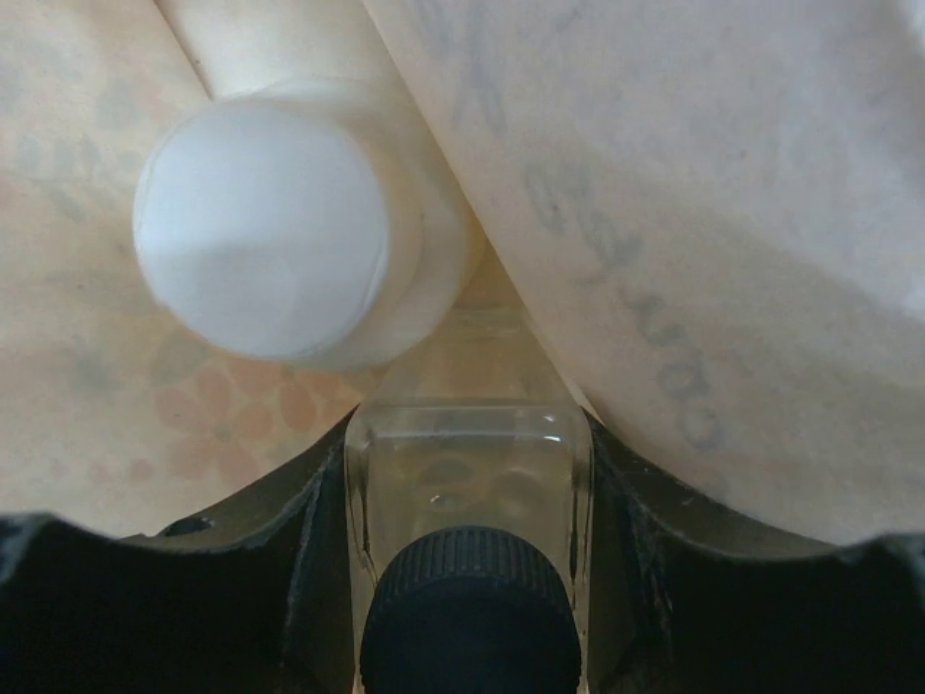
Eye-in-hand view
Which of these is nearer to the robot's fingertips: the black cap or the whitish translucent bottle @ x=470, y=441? the whitish translucent bottle
